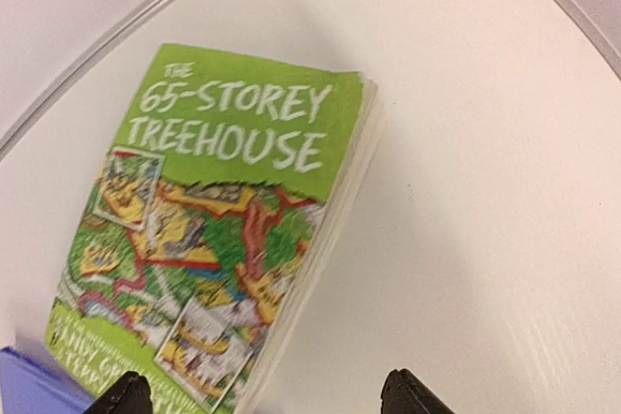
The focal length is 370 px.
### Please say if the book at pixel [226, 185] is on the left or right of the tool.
left

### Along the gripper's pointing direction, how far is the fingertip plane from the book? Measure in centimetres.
8.2 cm

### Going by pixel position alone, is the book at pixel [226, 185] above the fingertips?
yes

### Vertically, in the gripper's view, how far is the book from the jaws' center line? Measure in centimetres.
up by 2.6 cm

